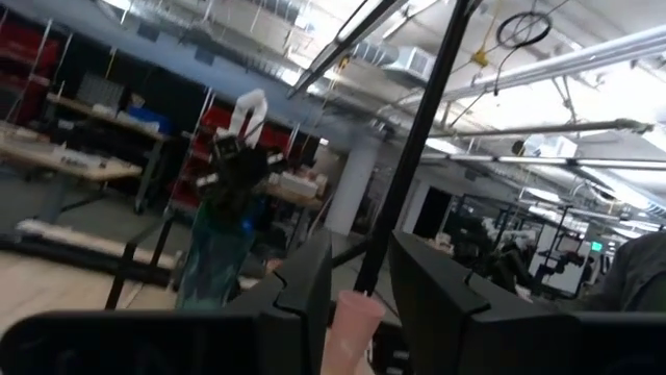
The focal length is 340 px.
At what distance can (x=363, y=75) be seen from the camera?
455.7 centimetres

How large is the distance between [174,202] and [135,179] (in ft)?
1.82

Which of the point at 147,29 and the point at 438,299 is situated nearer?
the point at 438,299

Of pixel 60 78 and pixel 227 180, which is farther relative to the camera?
pixel 60 78

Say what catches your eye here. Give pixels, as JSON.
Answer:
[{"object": "small green sign", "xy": [596, 247]}]

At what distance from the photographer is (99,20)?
4024 mm

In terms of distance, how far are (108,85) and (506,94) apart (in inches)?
185.28

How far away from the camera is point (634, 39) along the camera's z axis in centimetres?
238.8

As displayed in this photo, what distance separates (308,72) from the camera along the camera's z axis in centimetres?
443.7

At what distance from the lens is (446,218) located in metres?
5.00

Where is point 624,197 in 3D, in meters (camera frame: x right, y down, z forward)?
(4.113, 0.090, 4.732)

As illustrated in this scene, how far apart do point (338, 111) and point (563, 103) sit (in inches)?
114.85

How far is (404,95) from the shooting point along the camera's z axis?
474.5 centimetres

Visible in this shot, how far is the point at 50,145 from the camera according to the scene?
1982 millimetres

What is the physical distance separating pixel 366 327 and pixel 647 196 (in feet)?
19.73

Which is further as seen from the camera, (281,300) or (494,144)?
(494,144)

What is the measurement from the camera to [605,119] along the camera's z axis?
3.66 metres

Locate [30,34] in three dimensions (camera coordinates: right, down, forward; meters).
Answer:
(-3.367, -1.725, 3.693)
